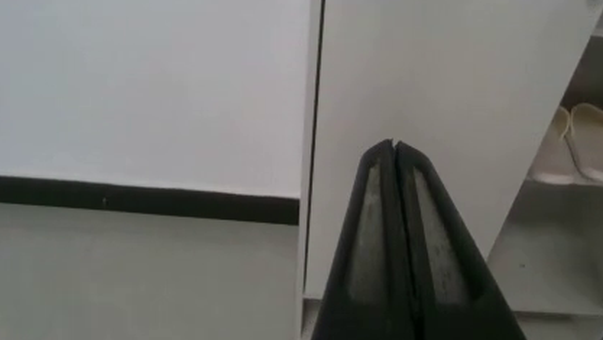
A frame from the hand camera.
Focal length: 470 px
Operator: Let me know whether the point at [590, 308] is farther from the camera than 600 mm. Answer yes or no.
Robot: yes
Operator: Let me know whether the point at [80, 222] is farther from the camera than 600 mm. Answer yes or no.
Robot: yes
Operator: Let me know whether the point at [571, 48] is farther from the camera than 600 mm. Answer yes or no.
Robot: no
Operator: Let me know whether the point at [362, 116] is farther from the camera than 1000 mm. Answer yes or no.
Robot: no
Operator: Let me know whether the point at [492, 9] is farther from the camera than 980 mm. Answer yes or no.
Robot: no
